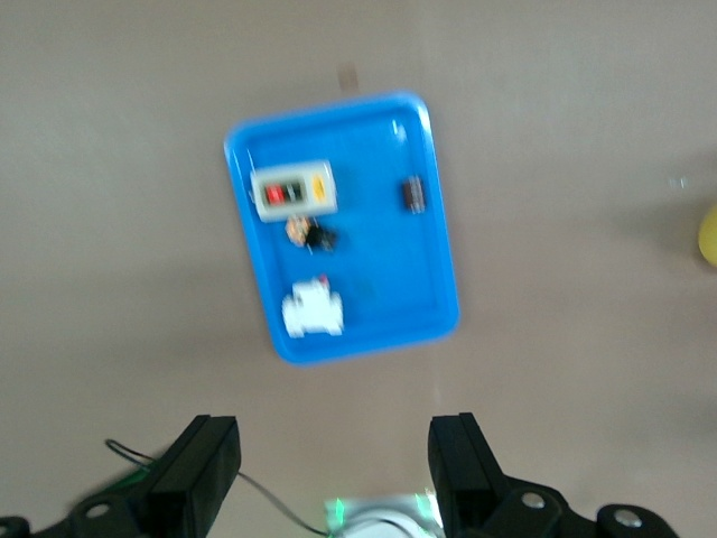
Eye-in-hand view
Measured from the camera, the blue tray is 619 millimeters away.
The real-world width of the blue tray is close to 261 millimeters.
